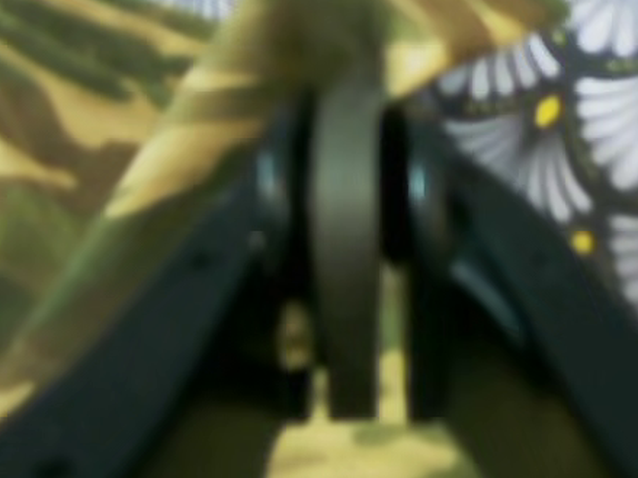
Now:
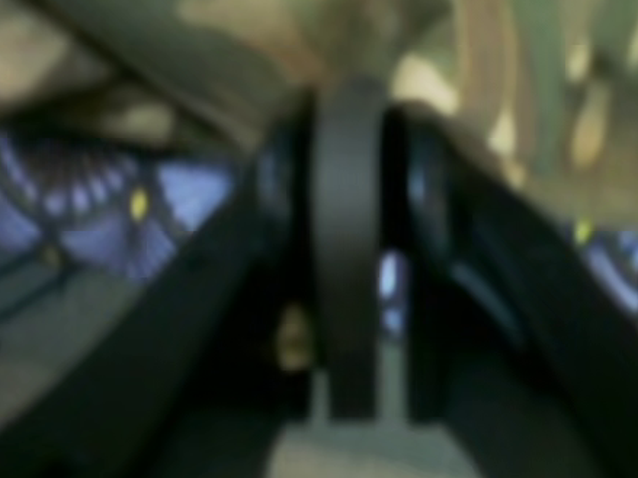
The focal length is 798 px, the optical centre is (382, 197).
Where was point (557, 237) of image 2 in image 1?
on the gripper
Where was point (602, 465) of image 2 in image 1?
on the gripper
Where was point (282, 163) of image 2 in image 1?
on the gripper
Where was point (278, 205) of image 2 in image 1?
on the gripper
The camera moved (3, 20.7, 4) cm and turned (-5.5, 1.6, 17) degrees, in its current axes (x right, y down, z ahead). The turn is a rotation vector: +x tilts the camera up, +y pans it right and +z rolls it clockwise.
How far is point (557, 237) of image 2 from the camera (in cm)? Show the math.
Match in image 1: it moves with the camera, so can't triangulate
Estimated depth ≈ 8.7 cm
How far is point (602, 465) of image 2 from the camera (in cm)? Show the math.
Match in image 1: it moves with the camera, so can't triangulate
Estimated depth ≈ 6.0 cm
